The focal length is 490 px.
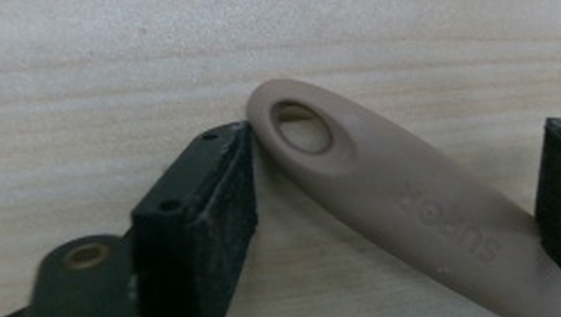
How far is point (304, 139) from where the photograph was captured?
0.317 ft

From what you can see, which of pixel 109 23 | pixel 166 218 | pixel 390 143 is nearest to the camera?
pixel 166 218

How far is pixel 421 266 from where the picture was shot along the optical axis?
109 millimetres

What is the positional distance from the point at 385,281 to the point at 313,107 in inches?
2.00

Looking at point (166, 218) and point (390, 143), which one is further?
point (390, 143)

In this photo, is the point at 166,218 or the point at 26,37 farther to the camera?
the point at 26,37

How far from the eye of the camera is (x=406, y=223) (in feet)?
0.347

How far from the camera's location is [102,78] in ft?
0.368

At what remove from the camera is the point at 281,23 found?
112mm

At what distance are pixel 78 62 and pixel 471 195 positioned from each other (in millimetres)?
87

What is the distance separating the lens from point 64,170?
0.372 ft

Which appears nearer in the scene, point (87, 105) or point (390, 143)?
point (390, 143)

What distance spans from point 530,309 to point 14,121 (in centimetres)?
11.3

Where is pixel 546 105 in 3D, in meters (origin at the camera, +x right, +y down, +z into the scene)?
(0.068, -0.013, 0.116)

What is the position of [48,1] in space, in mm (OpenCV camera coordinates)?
(-49, -34, 110)

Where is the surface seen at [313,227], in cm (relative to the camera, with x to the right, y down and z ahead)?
(0.8, 1.5, 11.2)

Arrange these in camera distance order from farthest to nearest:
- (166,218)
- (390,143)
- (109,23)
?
(109,23)
(390,143)
(166,218)

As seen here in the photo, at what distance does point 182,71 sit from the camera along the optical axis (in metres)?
0.113

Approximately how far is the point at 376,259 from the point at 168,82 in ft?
0.206

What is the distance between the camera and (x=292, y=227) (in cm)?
10.8

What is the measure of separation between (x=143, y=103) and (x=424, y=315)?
0.270 feet

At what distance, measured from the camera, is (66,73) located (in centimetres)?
11.2
